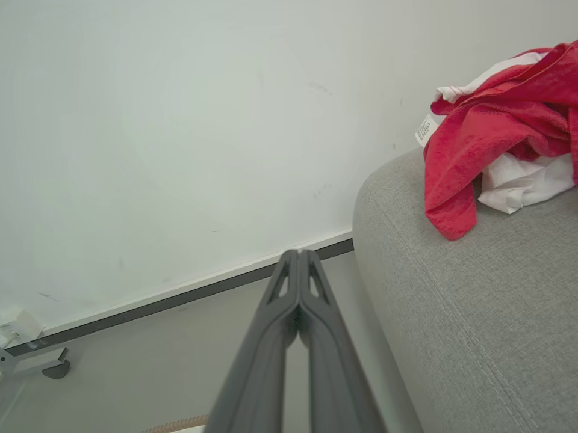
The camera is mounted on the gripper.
### distance from camera to the spot at (x=507, y=228)?
About 23.8 cm from the camera.

### Checking: how far is the spot at (x=103, y=65) from the spot at (x=8, y=400)?
It comes to 92.3 cm.

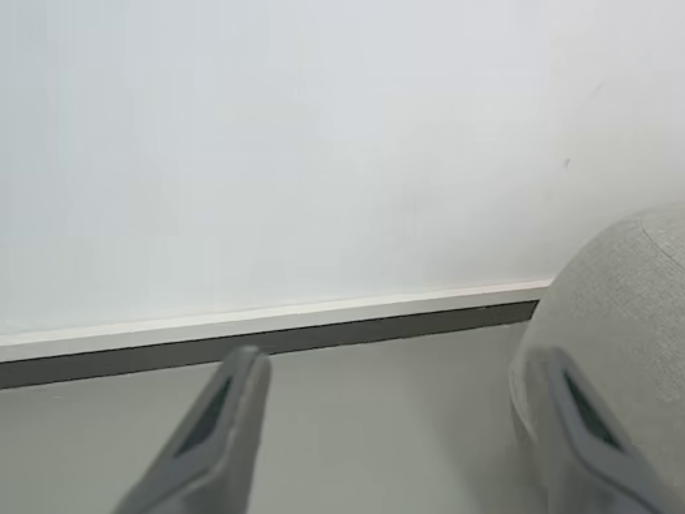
### distance from camera to the spot at (x=59, y=5)?
About 51.0 cm from the camera.

### Checking: how far is the spot at (x=377, y=510) from the spot at (x=457, y=316)?
It comes to 32.0 cm.

